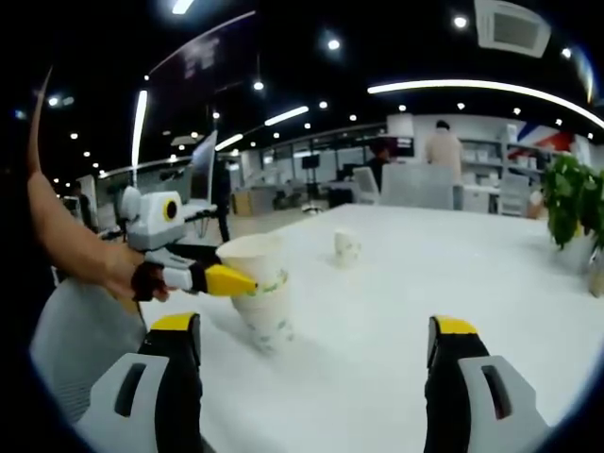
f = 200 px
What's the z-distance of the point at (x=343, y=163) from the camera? 5464 mm.
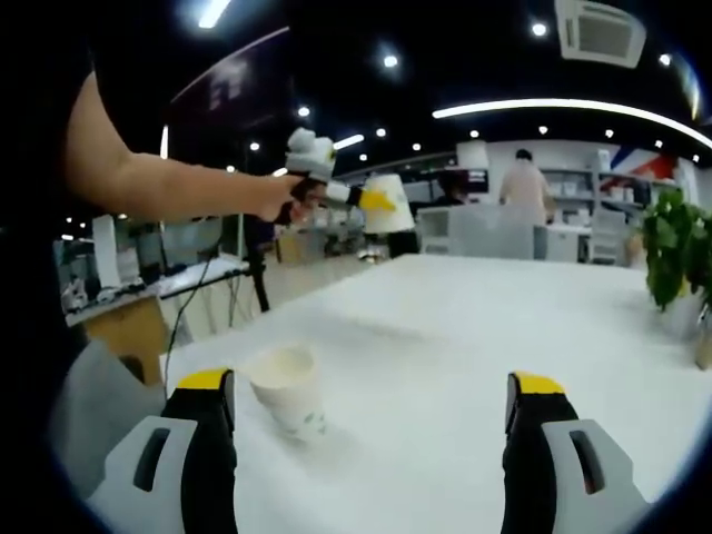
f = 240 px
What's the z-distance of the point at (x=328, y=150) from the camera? 332 mm.
